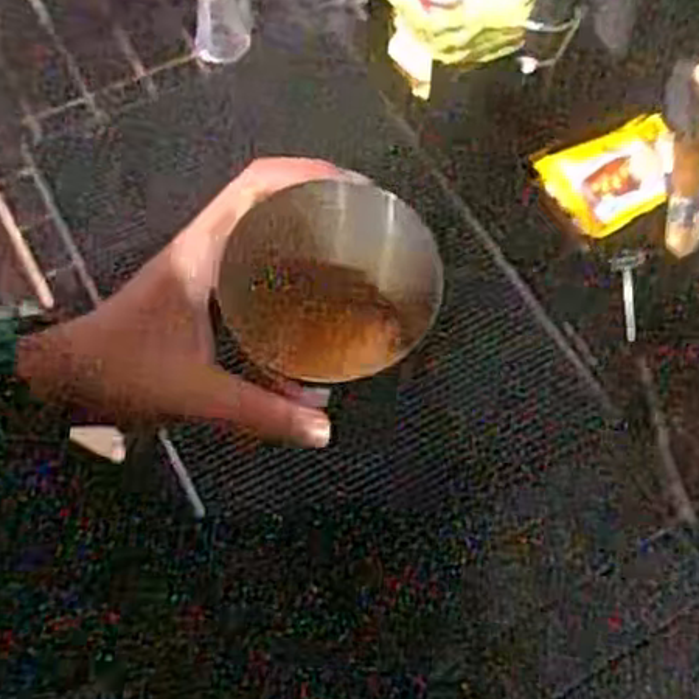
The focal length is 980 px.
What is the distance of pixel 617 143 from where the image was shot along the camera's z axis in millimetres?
688

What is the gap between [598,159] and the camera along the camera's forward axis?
2.250 feet

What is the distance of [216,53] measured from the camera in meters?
0.89

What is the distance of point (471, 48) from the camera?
745 mm

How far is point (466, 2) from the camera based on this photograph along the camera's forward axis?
74.3cm

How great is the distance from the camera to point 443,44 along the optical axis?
73.2cm

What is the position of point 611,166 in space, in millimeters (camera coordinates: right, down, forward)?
(186, -130, 681)

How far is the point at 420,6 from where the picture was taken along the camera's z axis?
0.73m

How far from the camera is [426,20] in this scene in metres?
0.72

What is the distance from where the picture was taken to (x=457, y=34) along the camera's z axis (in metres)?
0.73
